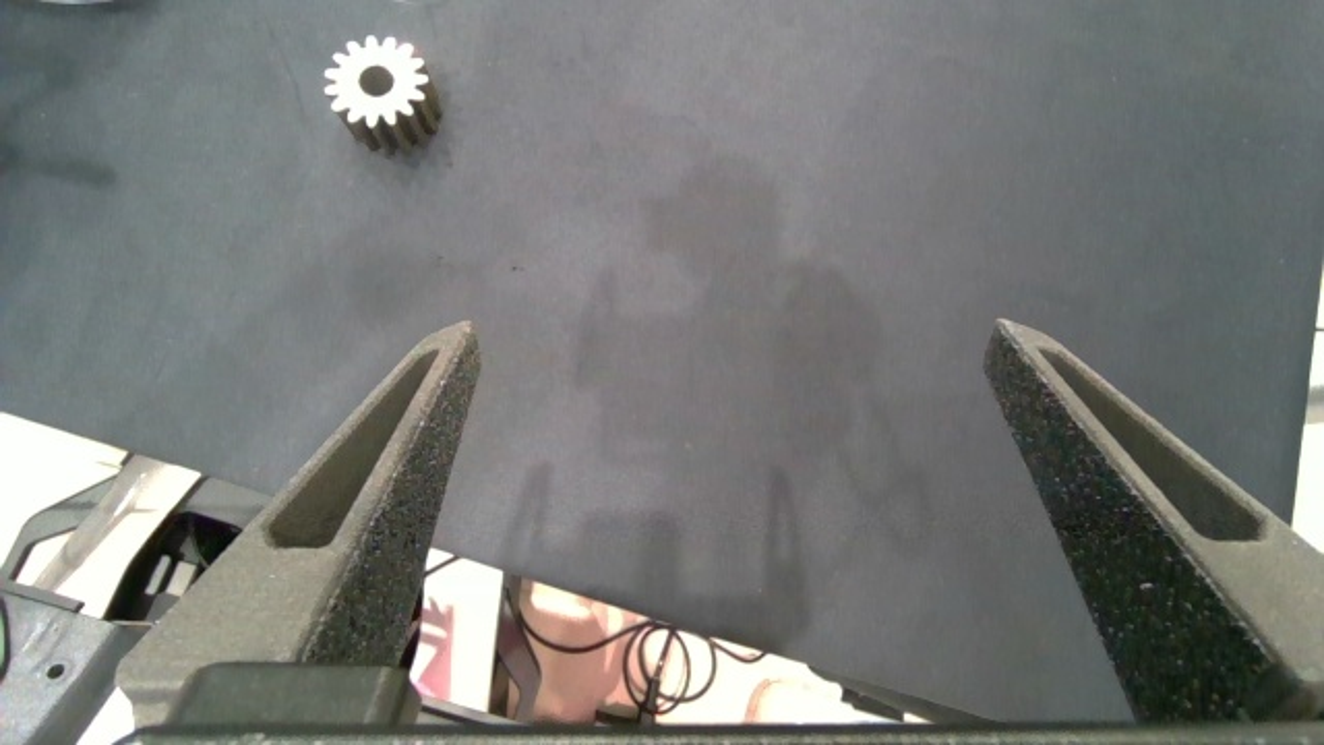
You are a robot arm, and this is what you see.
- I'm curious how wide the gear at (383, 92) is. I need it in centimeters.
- 4 centimeters
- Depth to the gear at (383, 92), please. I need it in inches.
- 11 inches
